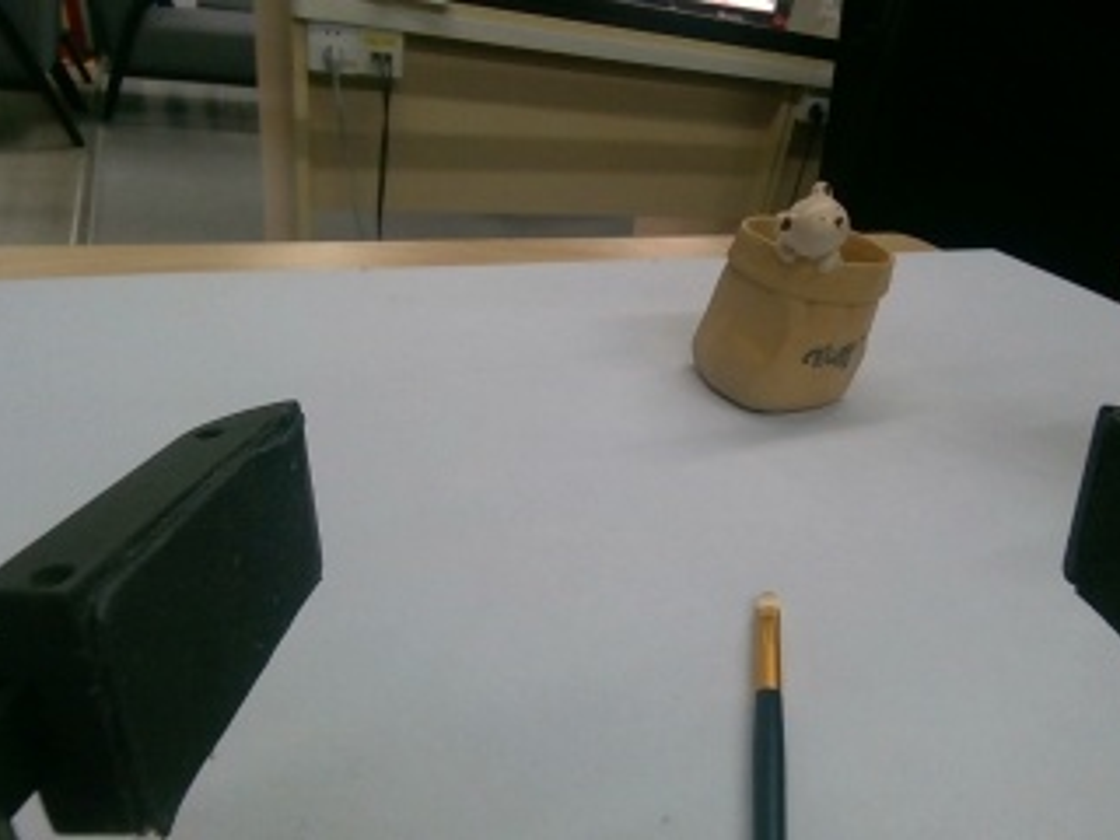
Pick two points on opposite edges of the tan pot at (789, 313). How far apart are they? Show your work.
True size ≈ 7.7 cm
Edges: (715, 289), (867, 344)
Size in pixels = sqrt((867 - 715)^2 + (344 - 289)^2) = 162 px
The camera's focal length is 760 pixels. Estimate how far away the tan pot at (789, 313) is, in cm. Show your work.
Depth = focal length * true size / size in pixels = 760 * 7.7 / 162 = 36.1 cm
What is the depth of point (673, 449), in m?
0.33
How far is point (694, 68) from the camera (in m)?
1.67
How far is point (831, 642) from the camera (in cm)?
24.3
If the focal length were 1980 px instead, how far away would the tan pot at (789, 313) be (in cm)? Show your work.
Depth = focal length * true size / size in pixels = 1980 * 7.7 / 162 = 94.1 cm
